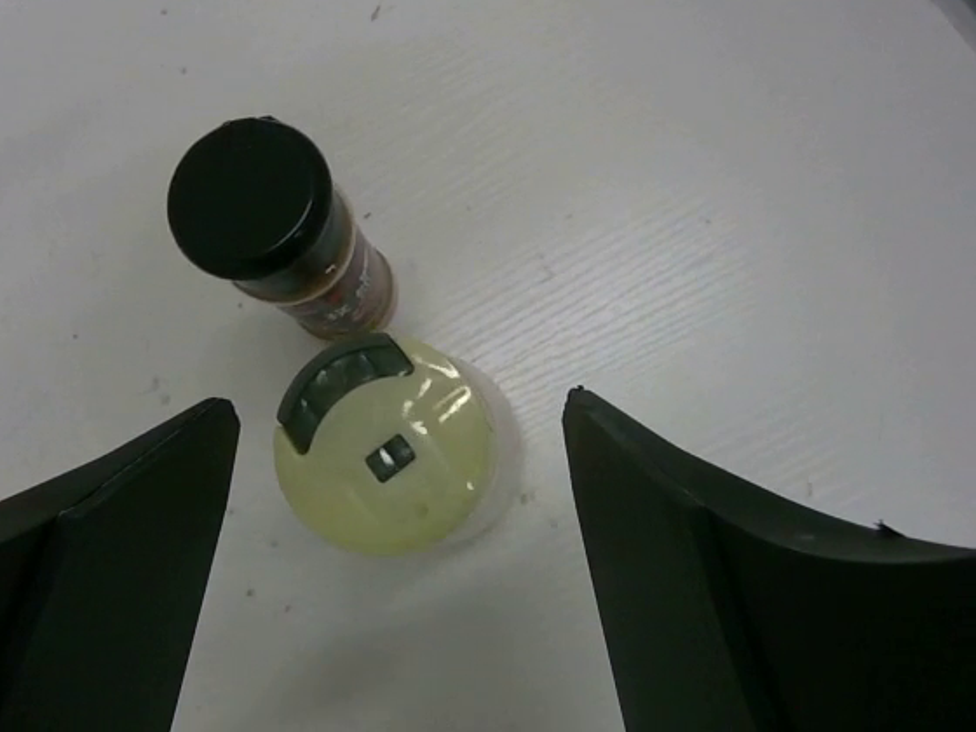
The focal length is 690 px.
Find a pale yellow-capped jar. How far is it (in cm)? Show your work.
Location: (396, 441)
Edges: (367, 335), (420, 548)
Size in the image = √((420 - 367)² + (548 - 335)²) = 219 px
Actual size ≈ 4.6 cm
Depth = focal length × actual size / size in the image = 690 × 4.6 / 219 = 14.5 cm
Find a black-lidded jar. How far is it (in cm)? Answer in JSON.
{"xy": [257, 211], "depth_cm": 16.0}
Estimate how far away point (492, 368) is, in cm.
25.1
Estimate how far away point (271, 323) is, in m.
0.265
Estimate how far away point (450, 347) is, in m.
0.254
